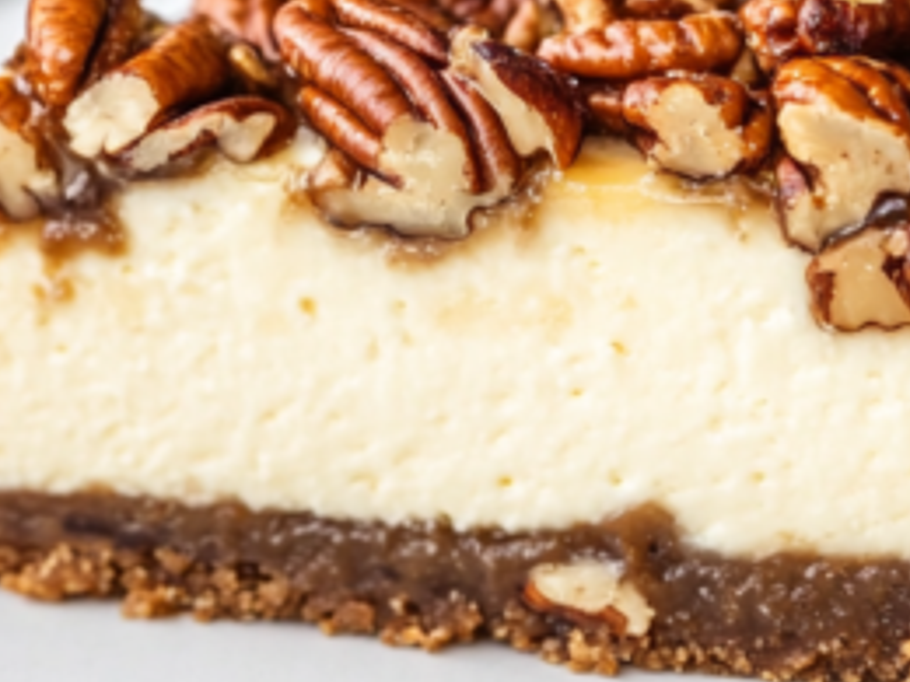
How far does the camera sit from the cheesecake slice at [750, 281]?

29.2 cm.

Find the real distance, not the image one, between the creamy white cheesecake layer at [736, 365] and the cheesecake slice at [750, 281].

0.7 cm.

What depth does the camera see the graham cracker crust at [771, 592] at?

29.9 cm.

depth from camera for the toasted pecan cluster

29.4 cm.

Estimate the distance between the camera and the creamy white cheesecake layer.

29.6 cm.

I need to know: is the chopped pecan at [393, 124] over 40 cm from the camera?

Nope.

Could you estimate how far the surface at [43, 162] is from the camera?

29.8 cm.

